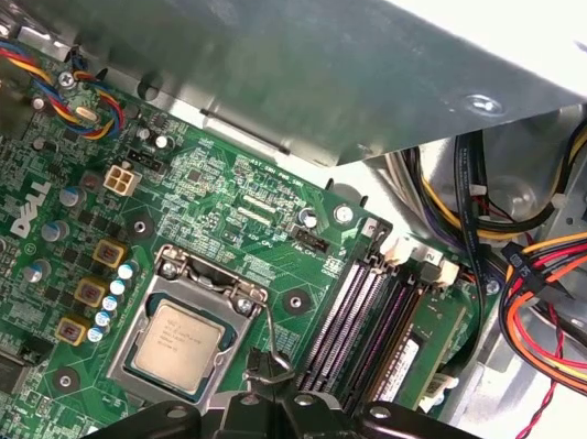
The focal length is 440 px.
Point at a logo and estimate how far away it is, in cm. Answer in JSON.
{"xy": [20, 228], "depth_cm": 19.0}
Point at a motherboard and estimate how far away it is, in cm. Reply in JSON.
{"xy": [113, 272], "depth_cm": 18.9}
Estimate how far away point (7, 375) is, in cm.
18.9
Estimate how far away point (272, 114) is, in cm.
14.0
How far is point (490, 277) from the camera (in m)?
0.18
